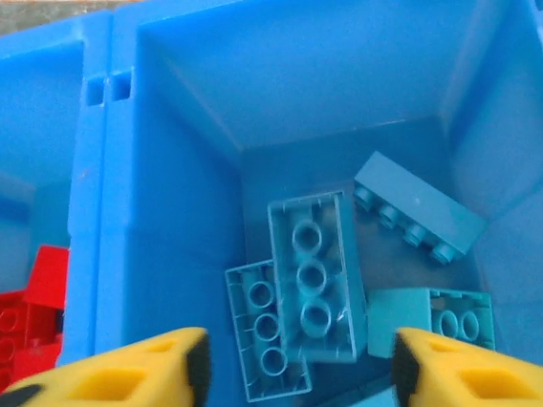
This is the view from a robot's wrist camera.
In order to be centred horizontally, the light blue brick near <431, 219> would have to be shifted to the left.
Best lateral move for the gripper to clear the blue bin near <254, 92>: right.
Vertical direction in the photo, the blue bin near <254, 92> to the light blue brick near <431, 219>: down.
